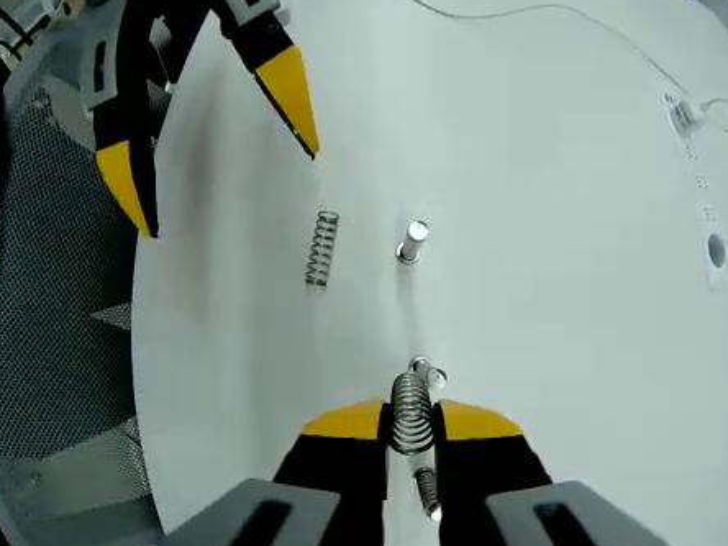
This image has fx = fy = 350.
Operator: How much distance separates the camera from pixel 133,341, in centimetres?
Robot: 23.8 cm from the camera.
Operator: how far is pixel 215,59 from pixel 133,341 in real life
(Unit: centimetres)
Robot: About 27.6 cm.
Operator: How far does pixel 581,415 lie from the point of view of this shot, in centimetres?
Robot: Looks like 22.2 cm.
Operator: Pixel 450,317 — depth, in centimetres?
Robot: About 23.9 cm.
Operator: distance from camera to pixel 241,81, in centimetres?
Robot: 27.6 cm or so.
